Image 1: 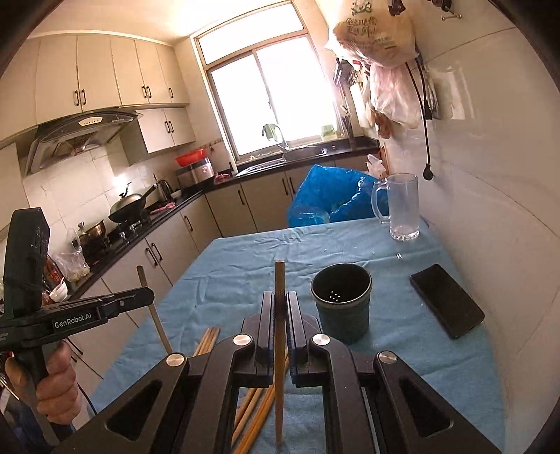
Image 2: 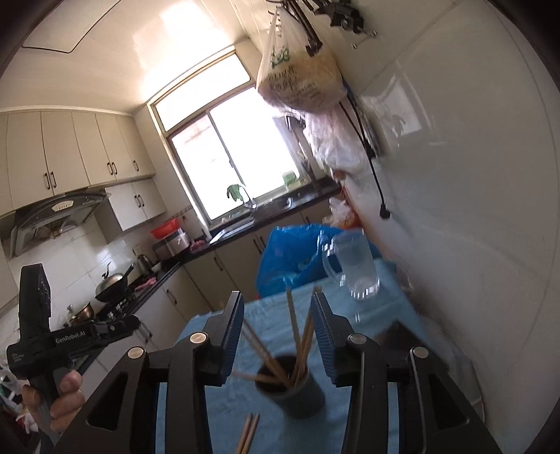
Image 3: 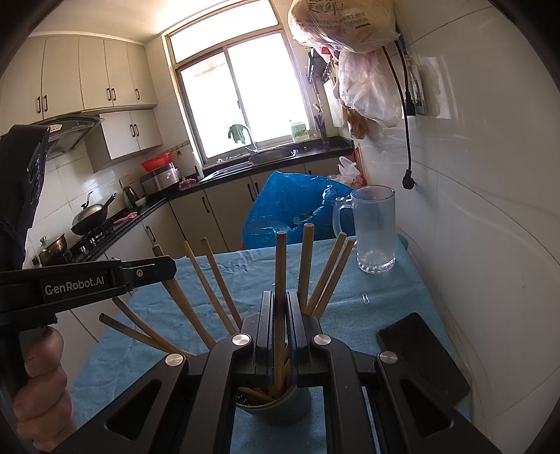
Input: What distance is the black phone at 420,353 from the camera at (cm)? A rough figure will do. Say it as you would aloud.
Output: Twenty-one centimetres
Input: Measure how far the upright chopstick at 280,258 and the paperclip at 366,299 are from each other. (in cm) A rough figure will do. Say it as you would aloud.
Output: Twenty-eight centimetres
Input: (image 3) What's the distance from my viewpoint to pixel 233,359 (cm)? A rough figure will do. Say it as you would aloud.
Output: Seven centimetres
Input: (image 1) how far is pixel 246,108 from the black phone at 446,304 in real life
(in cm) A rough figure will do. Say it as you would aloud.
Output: Two hundred twenty-seven centimetres
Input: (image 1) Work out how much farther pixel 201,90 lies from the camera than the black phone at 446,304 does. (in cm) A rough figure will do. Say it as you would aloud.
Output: One hundred forty-eight centimetres
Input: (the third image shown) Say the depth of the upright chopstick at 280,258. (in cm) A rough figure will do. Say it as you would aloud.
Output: Eleven centimetres
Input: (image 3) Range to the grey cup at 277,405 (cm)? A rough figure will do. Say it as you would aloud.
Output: Fourteen centimetres
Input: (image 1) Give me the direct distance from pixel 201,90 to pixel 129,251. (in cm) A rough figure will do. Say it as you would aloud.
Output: One hundred eighty-one centimetres
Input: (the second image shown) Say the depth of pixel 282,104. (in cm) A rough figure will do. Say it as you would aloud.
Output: Forty-nine centimetres
